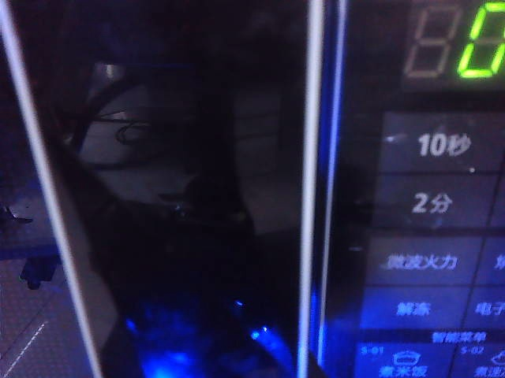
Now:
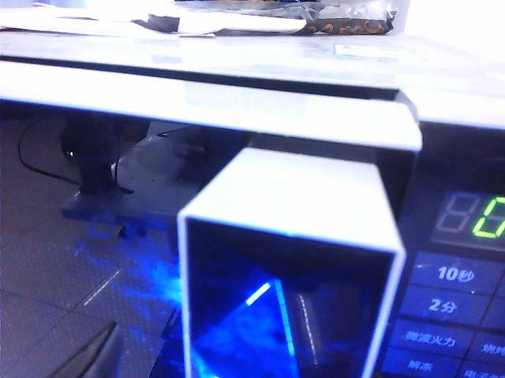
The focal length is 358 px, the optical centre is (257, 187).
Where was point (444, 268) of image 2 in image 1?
[426, 137]
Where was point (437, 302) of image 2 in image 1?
[423, 197]
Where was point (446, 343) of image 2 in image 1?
[444, 265]
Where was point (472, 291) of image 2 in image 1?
[471, 170]
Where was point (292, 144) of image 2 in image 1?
out of view
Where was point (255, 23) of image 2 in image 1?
out of view
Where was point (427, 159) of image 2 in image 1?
out of view
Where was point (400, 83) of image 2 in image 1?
out of view
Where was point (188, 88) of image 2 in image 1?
out of view
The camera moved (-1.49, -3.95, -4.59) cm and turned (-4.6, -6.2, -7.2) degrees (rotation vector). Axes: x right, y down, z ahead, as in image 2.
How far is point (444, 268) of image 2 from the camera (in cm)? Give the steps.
In image 1: (426, 137)
Lens distortion: small
Corrected for the turn = (426, 137) rotated by (4.6, 6.2, 7.2) degrees = (486, 129)
Shift in y = 129 - 268 = -139 px
Pixels from centre = 129 - 187 = -58 px
Depth = (focal length * move down - pixels from centre * move ahead) / shift = (358 * (-3.95) - (-58) * (-4.59)) / (-139) = (-1414.1 - 266.22) / (-139) = -1680.32 / (-139) = 12.1 cm
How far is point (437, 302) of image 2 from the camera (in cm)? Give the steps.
In image 1: (423, 197)
Lens distortion: small
Corrected for the turn = (423, 197) rotated by (4.6, 6.2, 7.2) degrees = (471, 192)
Shift in y = 192 - 302 = -110 px
Pixels from centre = 192 - 187 = 5 px
Depth = (focal length * move down - pixels from centre * move ahead) / shift = (358 * (-3.95) - 5 * (-4.59)) / (-110) = (-1414.1 - (-22.95)) / (-110) = -1391.15 / (-110) = 12.6 cm
